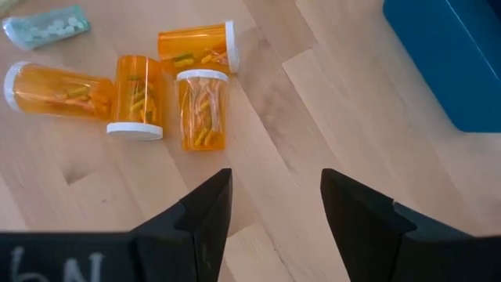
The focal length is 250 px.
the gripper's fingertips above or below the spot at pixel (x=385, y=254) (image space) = above
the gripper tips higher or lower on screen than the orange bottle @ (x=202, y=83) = lower
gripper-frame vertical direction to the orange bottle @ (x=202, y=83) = up
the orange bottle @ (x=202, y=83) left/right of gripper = left
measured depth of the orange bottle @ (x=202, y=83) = 21 cm
